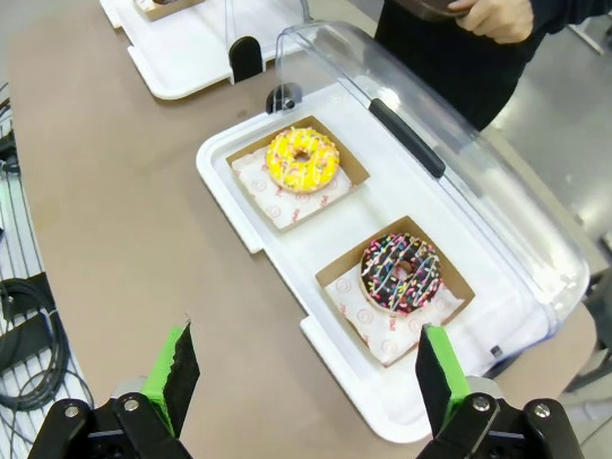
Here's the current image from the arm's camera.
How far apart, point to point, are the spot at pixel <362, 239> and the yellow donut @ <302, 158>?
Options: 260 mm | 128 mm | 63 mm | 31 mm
128 mm
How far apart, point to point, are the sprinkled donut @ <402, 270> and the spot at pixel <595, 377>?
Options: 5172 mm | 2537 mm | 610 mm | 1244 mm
1244 mm
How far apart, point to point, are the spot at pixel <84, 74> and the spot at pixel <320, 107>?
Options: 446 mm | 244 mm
446 mm
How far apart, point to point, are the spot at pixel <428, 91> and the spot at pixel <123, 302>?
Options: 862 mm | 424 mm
424 mm
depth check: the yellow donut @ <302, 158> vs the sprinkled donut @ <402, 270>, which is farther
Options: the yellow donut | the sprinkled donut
the yellow donut
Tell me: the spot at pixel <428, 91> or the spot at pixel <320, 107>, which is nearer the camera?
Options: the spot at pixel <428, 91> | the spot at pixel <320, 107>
the spot at pixel <428, 91>
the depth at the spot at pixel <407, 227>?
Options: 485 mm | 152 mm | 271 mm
485 mm
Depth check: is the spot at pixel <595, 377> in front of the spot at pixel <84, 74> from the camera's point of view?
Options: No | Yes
No
